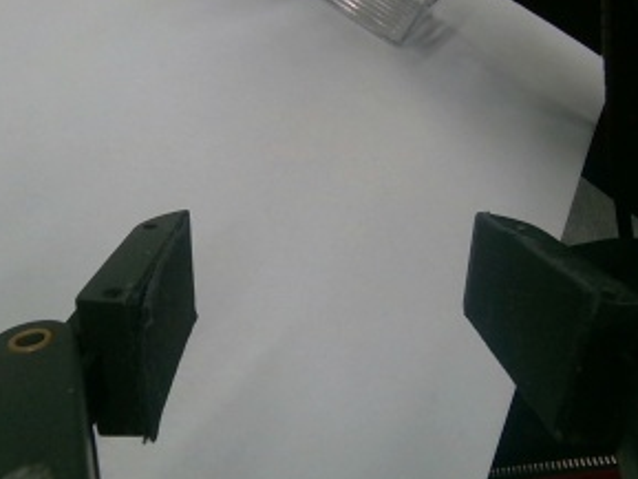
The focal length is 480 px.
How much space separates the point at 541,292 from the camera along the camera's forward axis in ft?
0.274

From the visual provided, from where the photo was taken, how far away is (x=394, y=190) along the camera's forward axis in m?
0.280

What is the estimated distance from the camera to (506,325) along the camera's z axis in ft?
0.308

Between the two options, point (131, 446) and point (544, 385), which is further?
point (131, 446)

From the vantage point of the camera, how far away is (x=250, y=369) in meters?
0.186

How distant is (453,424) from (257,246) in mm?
115

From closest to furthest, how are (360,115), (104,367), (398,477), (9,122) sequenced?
(104,367)
(398,477)
(9,122)
(360,115)

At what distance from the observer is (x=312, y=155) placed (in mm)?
271

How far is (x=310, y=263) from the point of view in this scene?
0.746 feet

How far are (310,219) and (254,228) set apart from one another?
0.031 metres

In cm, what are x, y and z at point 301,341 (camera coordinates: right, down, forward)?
(-0.8, 4.3, 20.2)

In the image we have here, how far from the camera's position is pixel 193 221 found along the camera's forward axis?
216 mm

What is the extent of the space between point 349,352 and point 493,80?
0.970ft

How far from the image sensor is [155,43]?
277mm

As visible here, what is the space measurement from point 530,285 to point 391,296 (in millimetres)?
149

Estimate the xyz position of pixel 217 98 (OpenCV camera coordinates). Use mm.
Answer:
(-58, -80, 270)

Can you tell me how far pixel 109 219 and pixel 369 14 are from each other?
0.288 meters

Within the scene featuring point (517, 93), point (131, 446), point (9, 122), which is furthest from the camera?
point (517, 93)

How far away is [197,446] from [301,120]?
191 mm

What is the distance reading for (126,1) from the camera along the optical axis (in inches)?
11.39

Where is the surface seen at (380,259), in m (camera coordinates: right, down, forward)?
(0.031, 0.010, 0.246)

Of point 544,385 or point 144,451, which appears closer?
point 544,385

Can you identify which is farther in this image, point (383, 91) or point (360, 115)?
point (383, 91)
